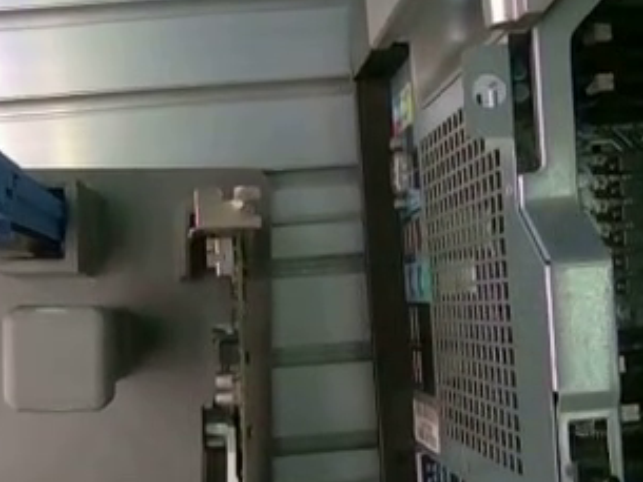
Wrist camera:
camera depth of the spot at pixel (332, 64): 38 cm.
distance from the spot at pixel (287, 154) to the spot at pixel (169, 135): 5 cm.
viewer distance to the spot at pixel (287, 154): 38 cm.
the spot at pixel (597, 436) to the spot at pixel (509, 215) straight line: 6 cm.
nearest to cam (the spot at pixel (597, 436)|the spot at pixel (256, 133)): The spot at pixel (597, 436).
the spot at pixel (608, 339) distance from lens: 21 cm.
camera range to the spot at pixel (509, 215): 23 cm.
